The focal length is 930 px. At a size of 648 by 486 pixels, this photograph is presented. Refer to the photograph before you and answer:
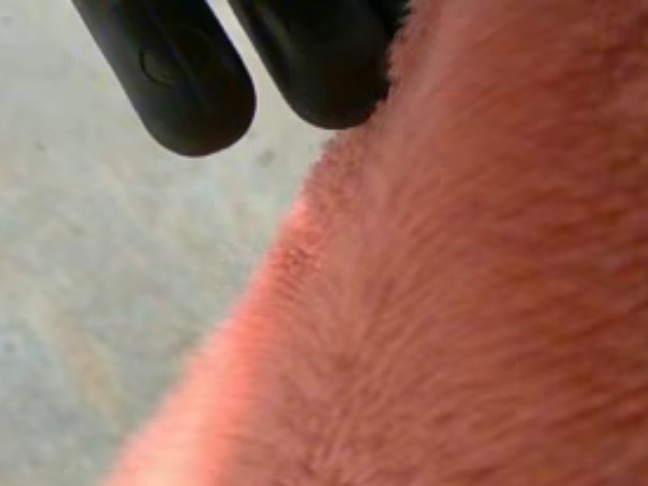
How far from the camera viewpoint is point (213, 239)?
62.8 centimetres

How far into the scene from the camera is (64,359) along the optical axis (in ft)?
2.082

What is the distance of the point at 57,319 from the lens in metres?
0.636

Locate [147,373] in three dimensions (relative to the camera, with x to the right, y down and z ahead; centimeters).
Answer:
(-11.1, 8.2, 62.5)

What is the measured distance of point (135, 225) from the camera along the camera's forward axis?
63.3 cm

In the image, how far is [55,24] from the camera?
25.27 inches

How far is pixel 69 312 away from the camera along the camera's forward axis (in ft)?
2.085

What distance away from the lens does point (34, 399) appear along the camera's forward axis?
636 mm

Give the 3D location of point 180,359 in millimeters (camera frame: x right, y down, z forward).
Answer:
(-90, 74, 626)

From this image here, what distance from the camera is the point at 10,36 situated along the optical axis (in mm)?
644

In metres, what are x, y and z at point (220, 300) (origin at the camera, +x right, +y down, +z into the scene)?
(-0.066, 0.036, 0.625)

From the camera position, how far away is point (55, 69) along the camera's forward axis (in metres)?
0.641
